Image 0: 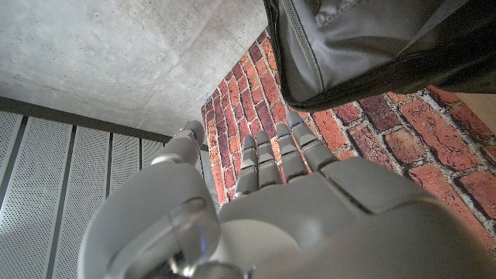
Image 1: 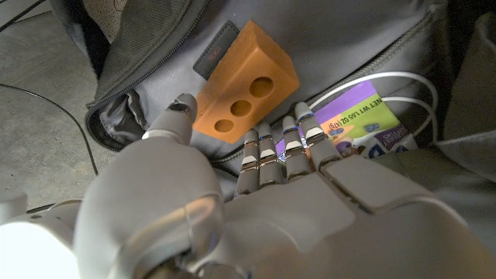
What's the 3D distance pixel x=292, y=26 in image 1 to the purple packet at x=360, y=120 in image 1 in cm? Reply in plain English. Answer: Pixel x=292, y=26 in image 1 and the purple packet at x=360, y=120 in image 1 sit about 11.1 cm from each other.
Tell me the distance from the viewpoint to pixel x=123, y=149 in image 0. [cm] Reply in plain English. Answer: Pixel x=123, y=149 in image 0 sits 129.1 cm from the camera.
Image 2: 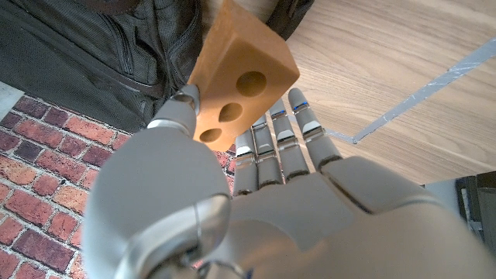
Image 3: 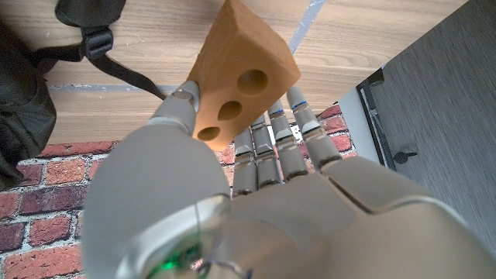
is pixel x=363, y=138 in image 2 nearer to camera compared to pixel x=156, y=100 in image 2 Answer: no
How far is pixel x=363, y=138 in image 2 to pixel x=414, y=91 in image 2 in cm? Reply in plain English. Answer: In the real scene, pixel x=363, y=138 in image 2 and pixel x=414, y=91 in image 2 are separated by 13.4 cm, point to point.
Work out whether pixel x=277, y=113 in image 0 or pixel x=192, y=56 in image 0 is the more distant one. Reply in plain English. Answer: Of pixel x=277, y=113 in image 0 and pixel x=192, y=56 in image 0, the one with the larger depth is pixel x=192, y=56 in image 0.
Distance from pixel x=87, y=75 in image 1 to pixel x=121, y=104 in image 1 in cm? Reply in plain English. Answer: Between pixel x=121, y=104 in image 1 and pixel x=87, y=75 in image 1, the distance is 95.4 cm.
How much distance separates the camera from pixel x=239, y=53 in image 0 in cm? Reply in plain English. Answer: Pixel x=239, y=53 in image 0 is at a depth of 112.7 cm.
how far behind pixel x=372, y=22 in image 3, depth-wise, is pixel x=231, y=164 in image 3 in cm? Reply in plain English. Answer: Seen from the camera, pixel x=231, y=164 in image 3 lies further off than pixel x=372, y=22 in image 3 by about 31.9 cm.
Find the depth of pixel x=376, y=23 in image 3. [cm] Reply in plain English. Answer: The depth of pixel x=376, y=23 in image 3 is 25.4 cm.
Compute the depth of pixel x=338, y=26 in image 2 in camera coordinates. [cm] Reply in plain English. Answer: The distance between the lens and pixel x=338, y=26 in image 2 is 21.4 cm.
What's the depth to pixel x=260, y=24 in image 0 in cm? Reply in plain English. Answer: The estimated depth of pixel x=260, y=24 in image 0 from the camera is 100.3 cm.
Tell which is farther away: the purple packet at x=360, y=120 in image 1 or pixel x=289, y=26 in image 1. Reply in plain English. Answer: Looking at the purple packet at x=360, y=120 in image 1 and pixel x=289, y=26 in image 1, the one further back is the purple packet at x=360, y=120 in image 1.
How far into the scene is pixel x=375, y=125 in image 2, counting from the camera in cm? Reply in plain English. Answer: Looking through the camera, pixel x=375, y=125 in image 2 is about 32.6 cm away.
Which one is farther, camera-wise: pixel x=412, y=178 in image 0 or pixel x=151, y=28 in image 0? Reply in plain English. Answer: Given pixel x=412, y=178 in image 0 and pixel x=151, y=28 in image 0, the farther one from the lens is pixel x=151, y=28 in image 0.
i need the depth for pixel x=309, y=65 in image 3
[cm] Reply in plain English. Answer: The range from the camera to pixel x=309, y=65 in image 3 is 32.0 cm.
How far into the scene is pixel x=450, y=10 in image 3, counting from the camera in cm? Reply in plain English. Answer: The distance from the camera to pixel x=450, y=10 in image 3 is 25.1 cm.
